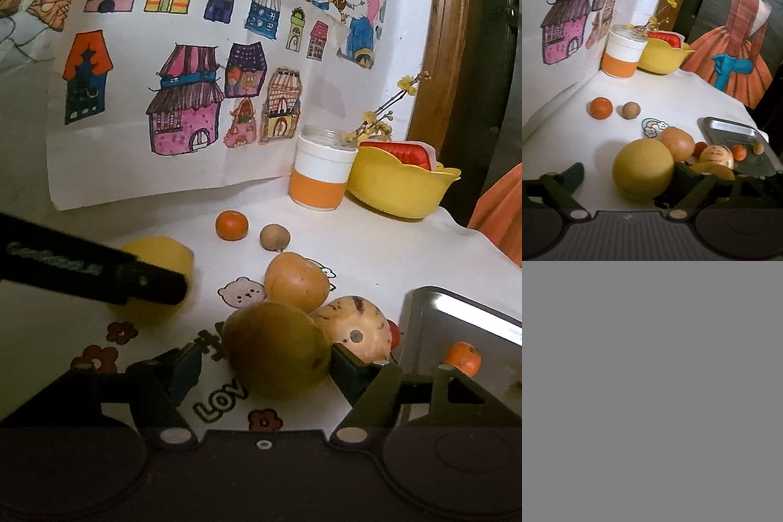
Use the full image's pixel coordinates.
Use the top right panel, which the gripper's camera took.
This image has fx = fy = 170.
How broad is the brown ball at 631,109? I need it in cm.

2.9cm.

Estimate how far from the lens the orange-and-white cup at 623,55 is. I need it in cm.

32.3cm.

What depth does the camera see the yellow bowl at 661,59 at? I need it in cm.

39.2cm.

